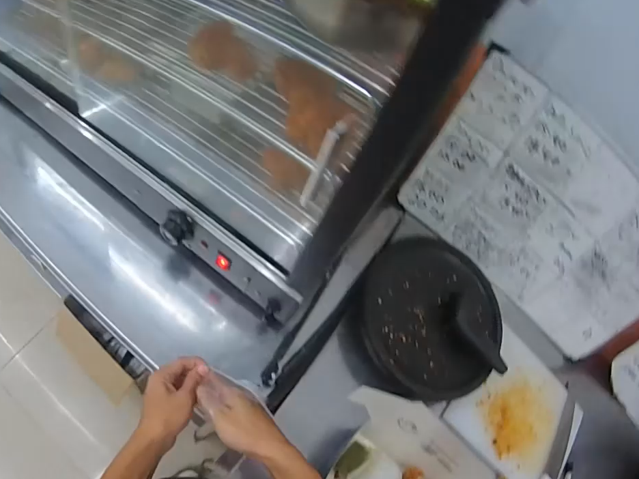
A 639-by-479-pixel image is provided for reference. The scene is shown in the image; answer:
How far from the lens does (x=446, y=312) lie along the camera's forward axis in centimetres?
72.7

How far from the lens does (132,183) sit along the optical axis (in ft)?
2.08

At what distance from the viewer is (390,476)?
54.8 cm

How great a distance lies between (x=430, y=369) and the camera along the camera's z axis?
66.5 centimetres

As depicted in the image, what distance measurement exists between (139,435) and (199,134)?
429 mm

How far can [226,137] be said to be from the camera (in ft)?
1.94

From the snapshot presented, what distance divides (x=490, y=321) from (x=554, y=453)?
341 millimetres

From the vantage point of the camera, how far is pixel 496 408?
0.70 m

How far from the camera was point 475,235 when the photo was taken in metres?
0.82

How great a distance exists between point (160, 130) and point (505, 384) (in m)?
0.77

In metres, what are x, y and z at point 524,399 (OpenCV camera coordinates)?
(0.436, 0.307, 0.739)

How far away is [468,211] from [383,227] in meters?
0.18

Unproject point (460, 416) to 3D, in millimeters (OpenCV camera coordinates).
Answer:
(269, 307, 683)

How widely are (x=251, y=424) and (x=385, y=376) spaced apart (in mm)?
291

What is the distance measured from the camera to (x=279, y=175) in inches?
22.52

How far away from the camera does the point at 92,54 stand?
584mm

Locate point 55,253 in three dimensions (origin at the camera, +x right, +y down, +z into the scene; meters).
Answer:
(-0.658, 0.032, 0.909)

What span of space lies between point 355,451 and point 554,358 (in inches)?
21.93
